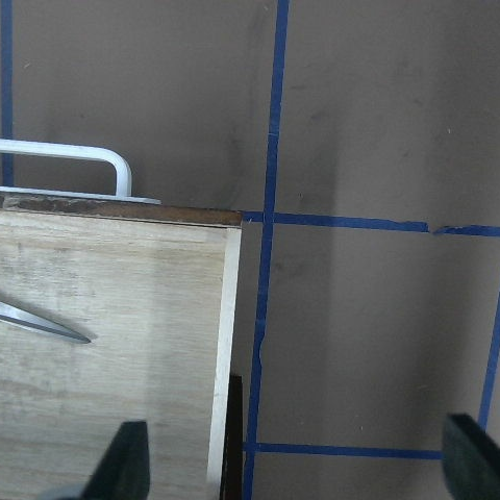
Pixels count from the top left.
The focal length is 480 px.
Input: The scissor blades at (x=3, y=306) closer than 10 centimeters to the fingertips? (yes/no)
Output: No
